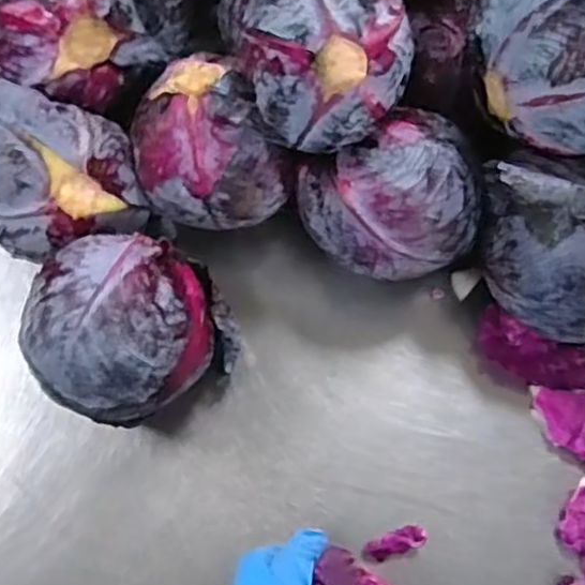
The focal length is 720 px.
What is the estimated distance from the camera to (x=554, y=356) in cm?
52.3

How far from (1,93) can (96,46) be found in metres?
0.073

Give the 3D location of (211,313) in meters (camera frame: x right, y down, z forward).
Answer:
(-0.053, 0.014, 0.482)

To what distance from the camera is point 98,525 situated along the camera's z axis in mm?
523

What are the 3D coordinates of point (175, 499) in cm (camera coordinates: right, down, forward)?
(-8.3, 14.9, 52.3)

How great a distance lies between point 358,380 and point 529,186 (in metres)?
0.196

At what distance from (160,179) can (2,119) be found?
0.336 ft

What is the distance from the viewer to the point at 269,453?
0.527m

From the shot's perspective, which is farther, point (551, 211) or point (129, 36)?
point (129, 36)

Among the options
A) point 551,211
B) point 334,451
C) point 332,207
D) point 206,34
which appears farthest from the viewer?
point 206,34

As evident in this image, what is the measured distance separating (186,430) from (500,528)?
23.8cm

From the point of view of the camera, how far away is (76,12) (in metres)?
0.510

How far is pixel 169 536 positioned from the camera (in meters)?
0.516

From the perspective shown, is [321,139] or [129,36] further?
[129,36]

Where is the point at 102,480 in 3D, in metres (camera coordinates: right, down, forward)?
(-0.136, 0.136, 0.530)

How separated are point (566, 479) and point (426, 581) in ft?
0.407

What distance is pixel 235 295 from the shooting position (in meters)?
0.555

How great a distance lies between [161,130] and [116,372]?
0.162m

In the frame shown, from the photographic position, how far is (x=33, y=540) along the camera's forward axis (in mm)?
522

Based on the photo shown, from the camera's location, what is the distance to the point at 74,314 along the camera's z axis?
1.419 feet

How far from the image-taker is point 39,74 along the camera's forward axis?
51.8 centimetres

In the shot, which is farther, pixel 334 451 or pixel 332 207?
pixel 334 451

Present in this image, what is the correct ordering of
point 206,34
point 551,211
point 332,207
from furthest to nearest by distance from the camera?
point 206,34
point 332,207
point 551,211
